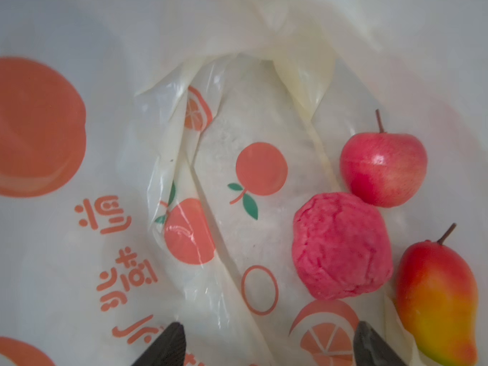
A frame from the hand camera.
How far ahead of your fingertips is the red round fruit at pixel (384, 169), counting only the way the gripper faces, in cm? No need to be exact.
12
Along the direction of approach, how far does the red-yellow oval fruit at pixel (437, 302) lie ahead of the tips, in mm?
68
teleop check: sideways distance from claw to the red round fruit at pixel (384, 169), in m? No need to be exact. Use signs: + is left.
-0.09
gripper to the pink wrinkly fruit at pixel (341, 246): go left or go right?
right
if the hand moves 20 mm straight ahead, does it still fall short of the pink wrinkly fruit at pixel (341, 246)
Yep.
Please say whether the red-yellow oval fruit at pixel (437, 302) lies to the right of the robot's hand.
Yep.
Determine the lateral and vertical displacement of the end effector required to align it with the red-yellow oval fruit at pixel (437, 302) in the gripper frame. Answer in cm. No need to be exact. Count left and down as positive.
[-13, 6]
